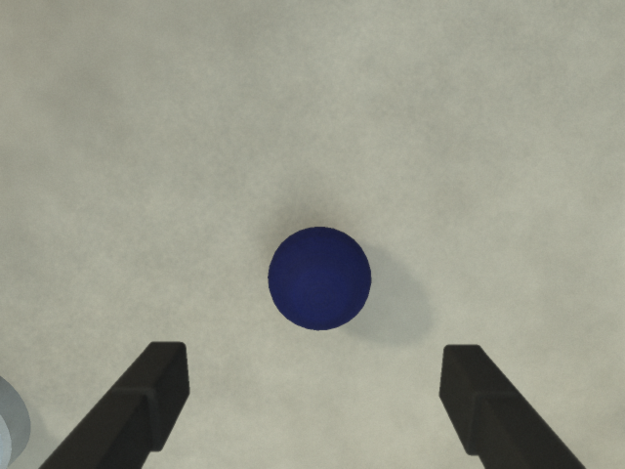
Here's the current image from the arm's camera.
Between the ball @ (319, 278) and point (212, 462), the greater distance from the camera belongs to point (212, 462).
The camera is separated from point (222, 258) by 9.1 inches.
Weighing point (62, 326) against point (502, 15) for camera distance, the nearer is point (502, 15).
